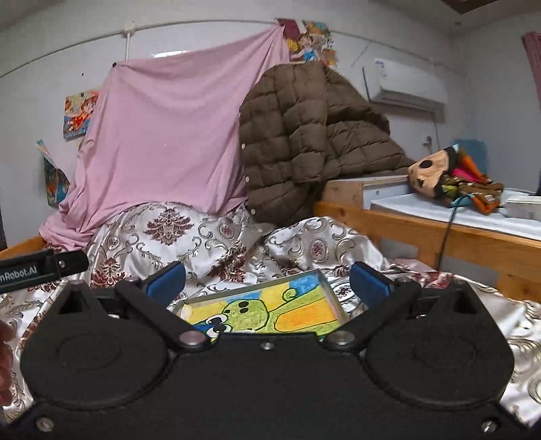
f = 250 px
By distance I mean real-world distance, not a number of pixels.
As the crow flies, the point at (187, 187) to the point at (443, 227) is 113.3 cm.
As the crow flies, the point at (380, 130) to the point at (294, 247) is 61.4 cm.
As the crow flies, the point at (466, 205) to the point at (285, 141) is 68.8 cm.
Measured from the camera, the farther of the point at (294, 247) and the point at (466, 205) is the point at (294, 247).
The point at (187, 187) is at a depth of 122.9 cm.
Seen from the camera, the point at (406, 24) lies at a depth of 168.6 cm.
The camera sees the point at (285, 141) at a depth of 94.7 cm.
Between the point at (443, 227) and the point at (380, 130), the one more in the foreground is the point at (443, 227).
